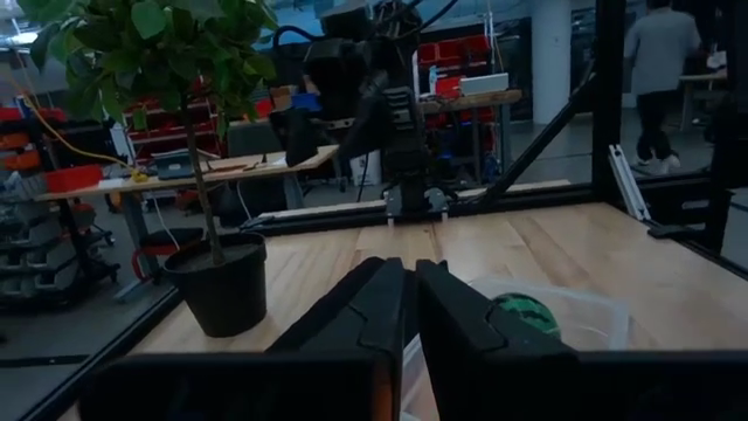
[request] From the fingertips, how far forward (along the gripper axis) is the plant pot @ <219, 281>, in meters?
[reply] 0.290 m
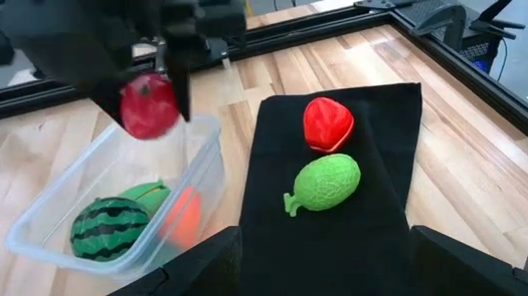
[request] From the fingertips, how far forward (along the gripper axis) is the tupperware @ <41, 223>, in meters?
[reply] 0.142 m
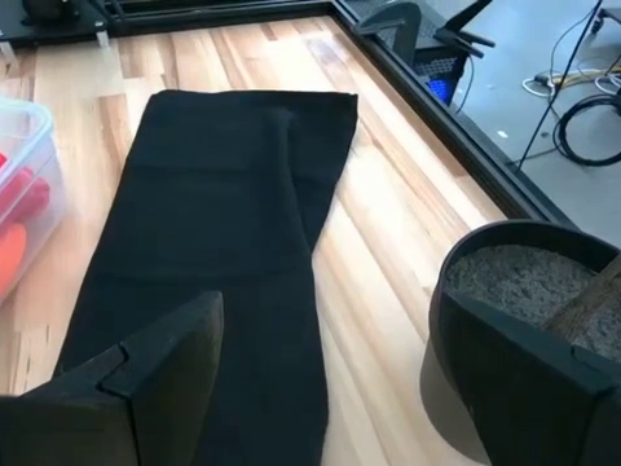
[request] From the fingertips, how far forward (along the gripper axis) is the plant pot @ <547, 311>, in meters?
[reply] 0.085 m
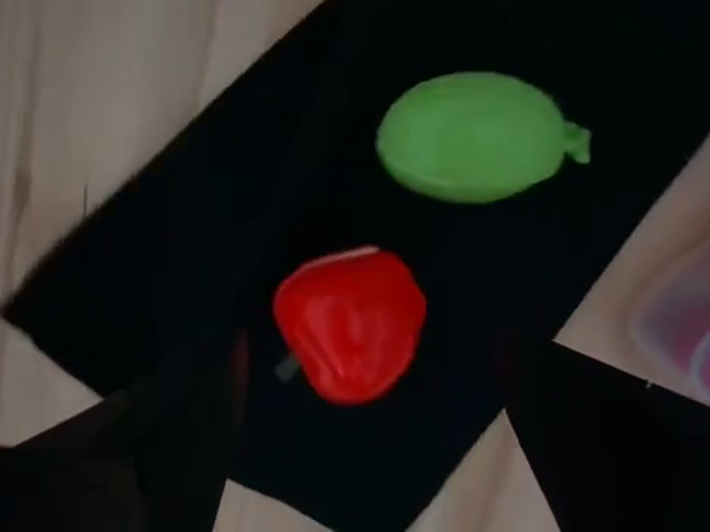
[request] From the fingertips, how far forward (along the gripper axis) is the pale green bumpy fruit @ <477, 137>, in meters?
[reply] 0.069 m
